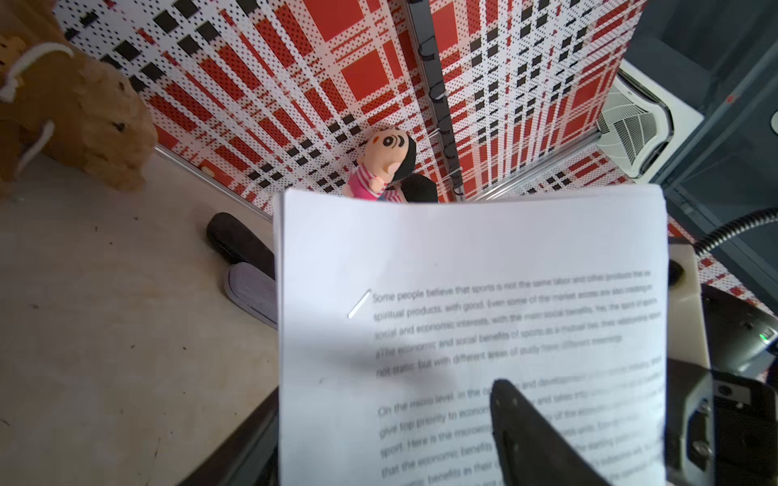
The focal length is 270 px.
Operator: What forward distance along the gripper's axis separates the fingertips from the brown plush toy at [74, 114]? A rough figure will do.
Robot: 22cm
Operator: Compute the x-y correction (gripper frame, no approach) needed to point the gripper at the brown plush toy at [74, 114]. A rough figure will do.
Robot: 30cm left, 7cm up
